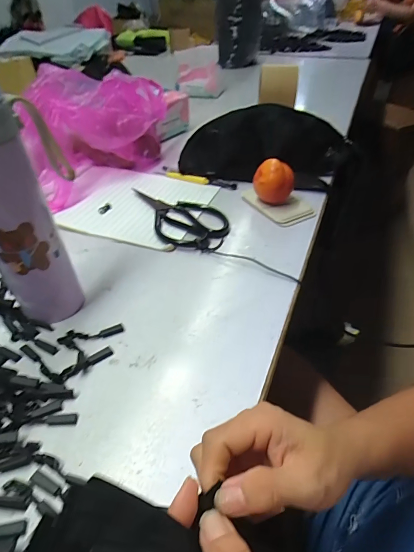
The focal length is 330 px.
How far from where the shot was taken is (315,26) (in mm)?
1749

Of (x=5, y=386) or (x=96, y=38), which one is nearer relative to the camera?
(x=5, y=386)

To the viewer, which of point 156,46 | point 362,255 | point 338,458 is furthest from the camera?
point 362,255

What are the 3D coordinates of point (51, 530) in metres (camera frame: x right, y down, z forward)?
(-0.053, 0.087, 0.106)

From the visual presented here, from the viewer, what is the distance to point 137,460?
0.785ft

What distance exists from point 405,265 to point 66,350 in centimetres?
203.2

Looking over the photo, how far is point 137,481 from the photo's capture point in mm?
227

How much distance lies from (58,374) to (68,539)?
0.211 metres

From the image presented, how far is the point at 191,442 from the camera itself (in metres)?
0.248

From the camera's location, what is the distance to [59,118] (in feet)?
1.682

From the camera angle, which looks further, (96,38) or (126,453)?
(96,38)

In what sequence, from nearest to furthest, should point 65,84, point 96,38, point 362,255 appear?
point 65,84, point 96,38, point 362,255

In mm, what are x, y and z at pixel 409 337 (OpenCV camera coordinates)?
(1183, 366, 1910)

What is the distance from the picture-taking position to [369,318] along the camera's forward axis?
6.433 feet

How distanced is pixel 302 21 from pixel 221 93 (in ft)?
3.571

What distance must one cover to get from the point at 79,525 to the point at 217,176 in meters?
0.525

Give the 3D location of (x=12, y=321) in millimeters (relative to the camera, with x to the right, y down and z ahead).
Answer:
(-203, 49, 349)

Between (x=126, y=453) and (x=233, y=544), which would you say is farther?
(x=126, y=453)

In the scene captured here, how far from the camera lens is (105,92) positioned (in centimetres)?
56.2

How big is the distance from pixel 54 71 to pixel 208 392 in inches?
20.67

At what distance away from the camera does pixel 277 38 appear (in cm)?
154.0

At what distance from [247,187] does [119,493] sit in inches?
19.83

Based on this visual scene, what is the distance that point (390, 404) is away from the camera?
26.9 cm
